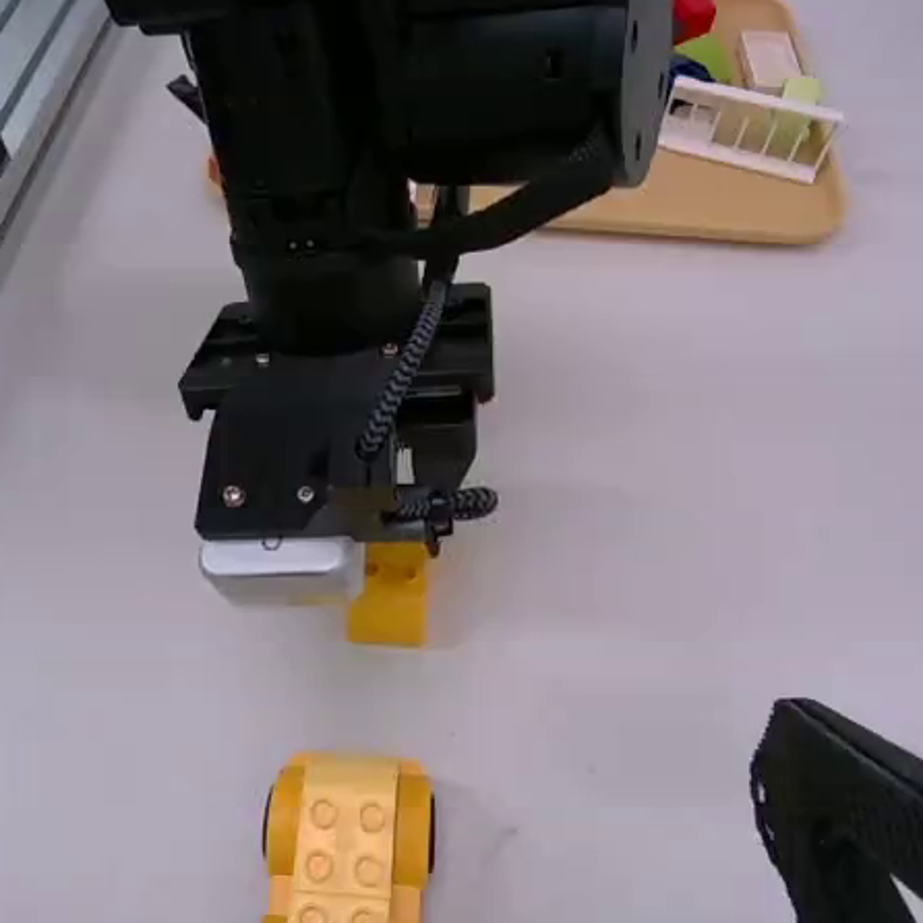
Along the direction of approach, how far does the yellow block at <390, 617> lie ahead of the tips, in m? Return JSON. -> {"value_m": 0.195}
